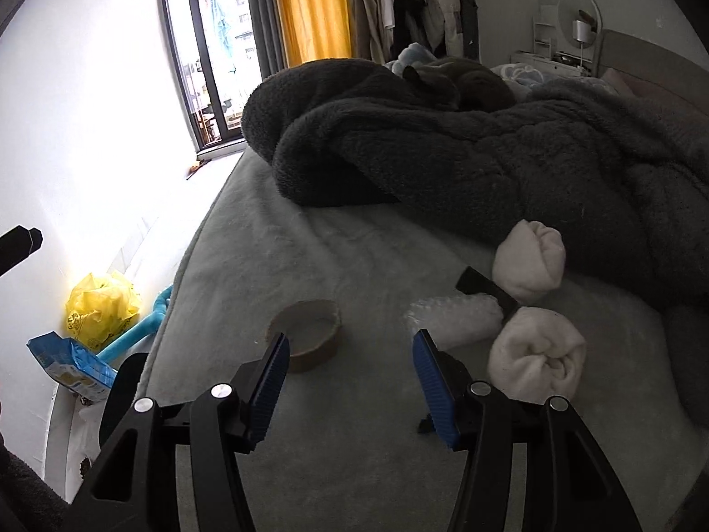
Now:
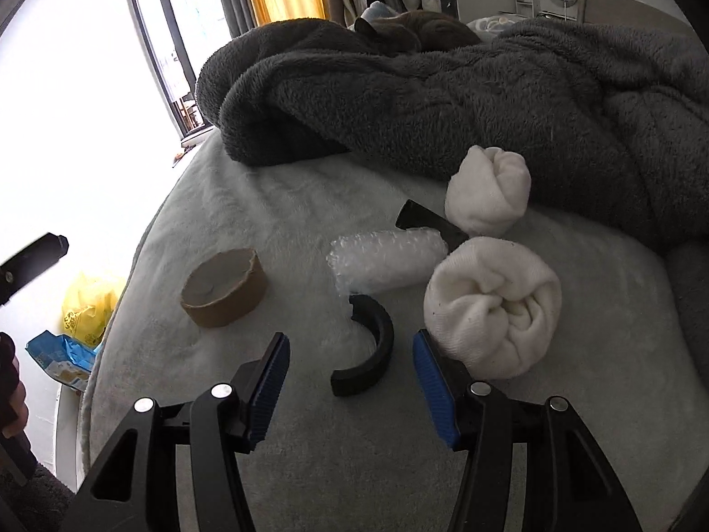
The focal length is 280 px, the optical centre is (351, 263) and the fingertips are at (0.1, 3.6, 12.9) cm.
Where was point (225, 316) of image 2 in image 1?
[306, 363]
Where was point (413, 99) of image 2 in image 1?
[469, 166]
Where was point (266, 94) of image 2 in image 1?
[330, 140]
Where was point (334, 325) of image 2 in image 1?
[411, 374]
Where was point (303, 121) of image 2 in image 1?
[365, 173]
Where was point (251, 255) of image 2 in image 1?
[335, 309]
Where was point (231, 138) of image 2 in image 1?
[287, 176]
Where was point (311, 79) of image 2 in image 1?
[378, 134]
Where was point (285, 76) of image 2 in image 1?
[353, 126]
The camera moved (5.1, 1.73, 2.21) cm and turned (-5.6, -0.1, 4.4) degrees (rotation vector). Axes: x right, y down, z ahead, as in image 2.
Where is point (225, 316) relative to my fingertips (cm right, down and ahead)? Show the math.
In image 1: (306, 363)
Lens distortion: too large to triangulate
Depth ≈ 14.6 cm
Right of the camera ≈ -7.2 cm
Down from the camera ≈ 3.0 cm
From the fingertips = (right, down, depth) - fingertips = (-7.2, 3.0, 14.6) - (0.1, 3.6, 12.9) = (-7.3, -0.6, 1.7) cm
Between the fingers? no
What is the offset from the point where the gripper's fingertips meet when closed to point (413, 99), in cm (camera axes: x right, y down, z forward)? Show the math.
In image 1: (469, 166)
Lens distortion: too large to triangulate
Depth ≈ 20.5 cm
Right of the camera ≈ 5.3 cm
Down from the camera ≈ -14.0 cm
From the fingertips = (right, down, depth) - fingertips = (5.3, -14.0, 20.5) - (0.1, 3.6, 12.9) = (5.2, -17.6, 7.6) cm
Between the fingers? no
